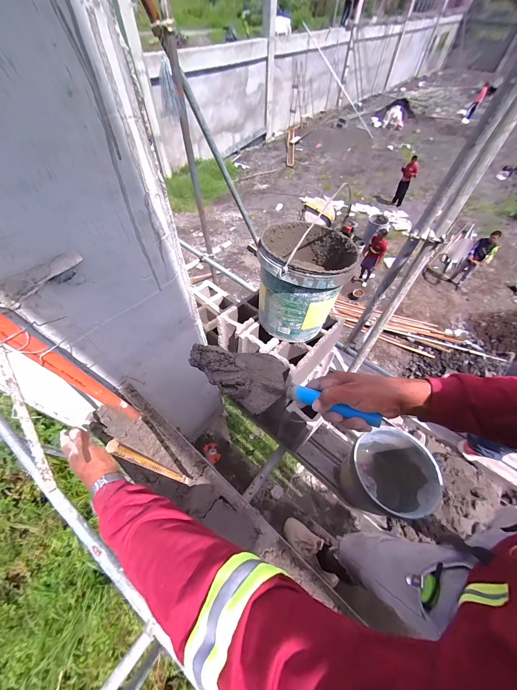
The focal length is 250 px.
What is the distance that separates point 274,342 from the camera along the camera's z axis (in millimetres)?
967

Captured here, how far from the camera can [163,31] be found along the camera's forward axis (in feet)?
4.204

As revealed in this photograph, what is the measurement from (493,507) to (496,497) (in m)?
0.056

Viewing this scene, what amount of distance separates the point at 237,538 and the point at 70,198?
62.4cm

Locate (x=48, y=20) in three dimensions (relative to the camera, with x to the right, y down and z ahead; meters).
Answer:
(-0.219, -0.338, 0.260)

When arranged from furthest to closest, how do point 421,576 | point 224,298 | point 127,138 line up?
point 224,298 → point 421,576 → point 127,138

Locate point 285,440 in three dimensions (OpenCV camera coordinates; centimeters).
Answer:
(14.0, 48.9, 127.5)

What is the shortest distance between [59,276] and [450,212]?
1316mm

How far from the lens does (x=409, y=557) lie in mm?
544

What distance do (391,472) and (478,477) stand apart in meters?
0.510

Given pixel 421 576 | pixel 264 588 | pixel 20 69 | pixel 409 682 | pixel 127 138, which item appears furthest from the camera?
pixel 421 576

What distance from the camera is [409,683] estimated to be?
144mm

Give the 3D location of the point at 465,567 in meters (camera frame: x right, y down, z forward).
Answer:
(0.381, 0.410, 0.458)

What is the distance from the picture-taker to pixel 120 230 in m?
0.428

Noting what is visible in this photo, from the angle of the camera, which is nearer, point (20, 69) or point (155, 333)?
point (20, 69)

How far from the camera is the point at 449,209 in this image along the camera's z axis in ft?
3.256

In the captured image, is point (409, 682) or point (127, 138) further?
point (127, 138)

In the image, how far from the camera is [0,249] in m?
0.331

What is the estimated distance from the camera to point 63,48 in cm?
27.7

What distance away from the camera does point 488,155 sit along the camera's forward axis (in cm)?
89.7

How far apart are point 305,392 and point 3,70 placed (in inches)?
20.24

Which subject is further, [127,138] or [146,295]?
[146,295]

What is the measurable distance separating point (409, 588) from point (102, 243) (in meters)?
0.876
